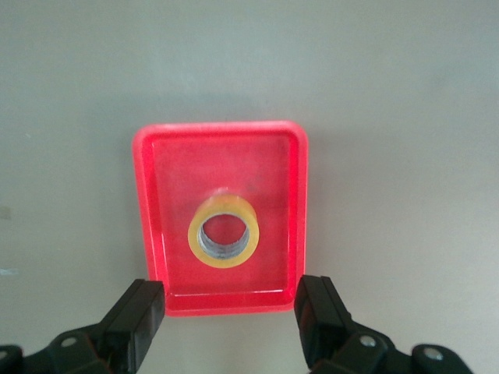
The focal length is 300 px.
What's the minimum gripper opening that fits around the tape? In cm, please. No need to be exact. Tell me briefly.
Answer:
The estimated width of the tape is 11 centimeters.
Teleop here, how wide is the red tray so I can set the jaws? In cm, please. No need to be exact. Tell me briefly.
Answer:
Width-wise, the red tray comes in at 26 centimeters.
I'd like the distance from the camera to the tape. In cm, please. No need to be exact. Tell me briefly.
Answer:
Relative to the camera, the tape sits at a depth of 49 centimeters.
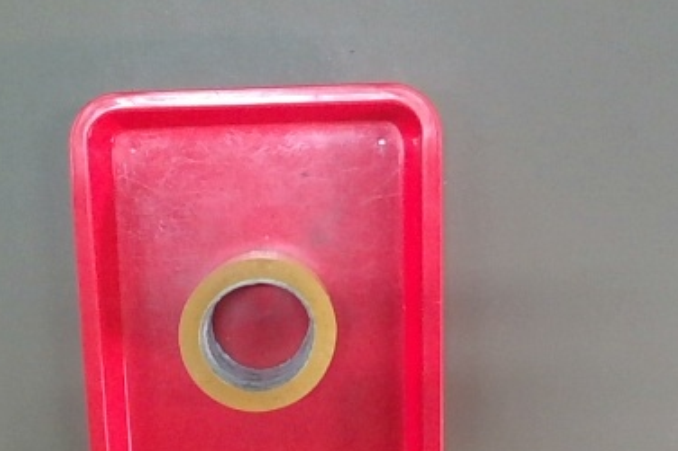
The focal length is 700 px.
I'd like the distance from the camera to the red tray. In cm, please. No need to be exact. Tell me briefly.
Answer:
Relative to the camera, the red tray sits at a depth of 53 centimeters.
